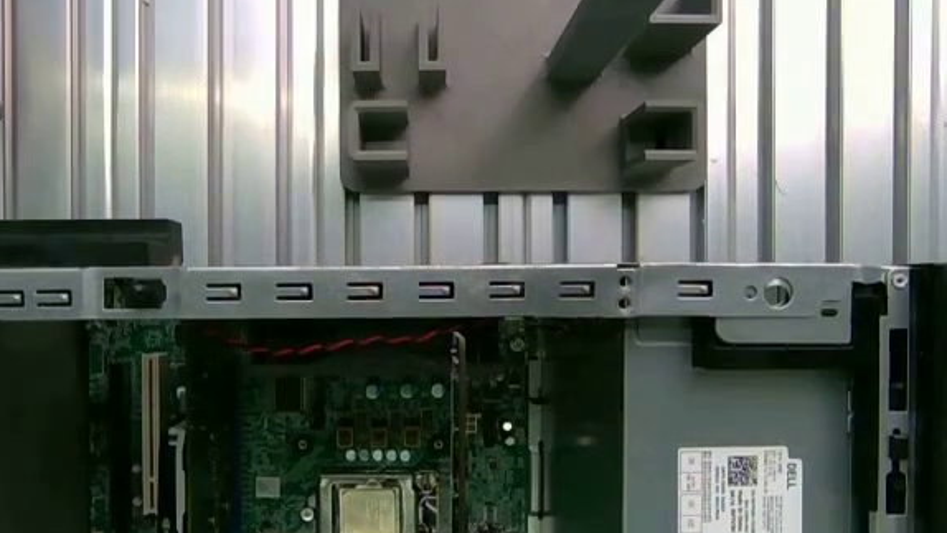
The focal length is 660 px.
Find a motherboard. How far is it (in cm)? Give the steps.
Pixel: (274, 476)
Edges: (90, 507), (528, 505)
Apparent size = √((528 - 90)² + (507 - 505)²) = 438 px
Actual size ≈ 24.2 cm
Depth = focal length × actual size / apparent size = 660 × 24.2 / 438 = 36.5 cm
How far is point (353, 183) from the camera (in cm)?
36.7
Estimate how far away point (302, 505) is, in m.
0.36
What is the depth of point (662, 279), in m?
0.20
